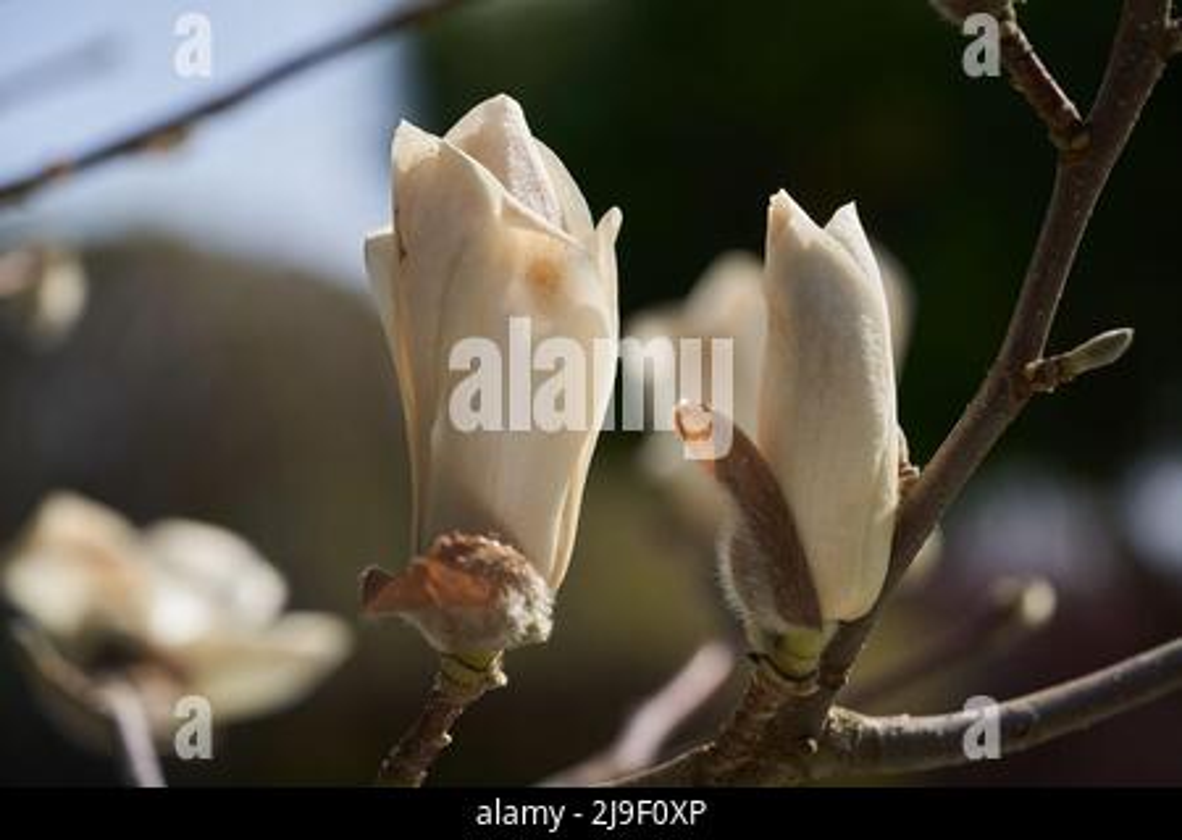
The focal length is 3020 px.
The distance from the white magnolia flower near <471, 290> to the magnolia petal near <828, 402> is 49 mm.
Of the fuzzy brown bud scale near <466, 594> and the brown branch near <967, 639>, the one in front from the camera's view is the fuzzy brown bud scale.
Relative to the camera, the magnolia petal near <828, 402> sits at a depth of 394 mm.
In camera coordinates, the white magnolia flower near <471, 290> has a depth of 394 mm.
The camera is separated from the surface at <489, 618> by 391 mm.
